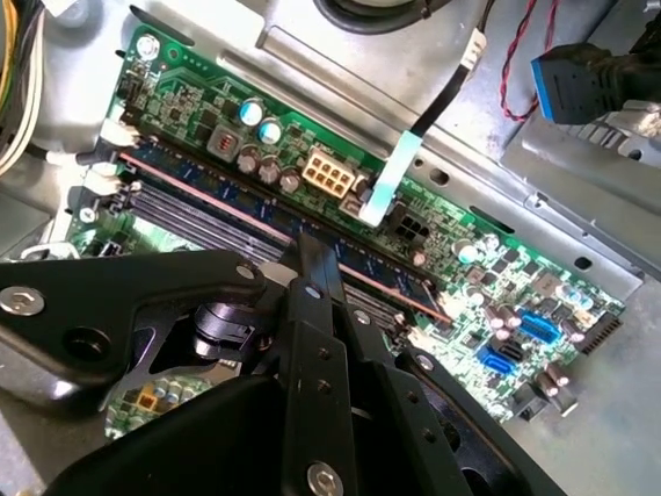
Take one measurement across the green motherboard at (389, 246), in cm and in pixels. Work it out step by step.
True size: about 24.4 cm
Opposite edges: (123, 71), (566, 364)
Size in the image = sqrt((566 - 123)^2 + (364 - 71)^2) = 531 px
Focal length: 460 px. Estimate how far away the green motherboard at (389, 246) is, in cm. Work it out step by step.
Distance from the camera = focal length * true size / size in the image = 460 * 24.4 / 531 = 21.1 cm
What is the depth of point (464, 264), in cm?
20.6
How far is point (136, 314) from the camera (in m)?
0.082
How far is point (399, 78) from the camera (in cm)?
18.4
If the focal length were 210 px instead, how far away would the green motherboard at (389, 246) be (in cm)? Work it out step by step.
Distance from the camera = focal length * true size / size in the image = 210 * 24.4 / 531 = 9.6 cm
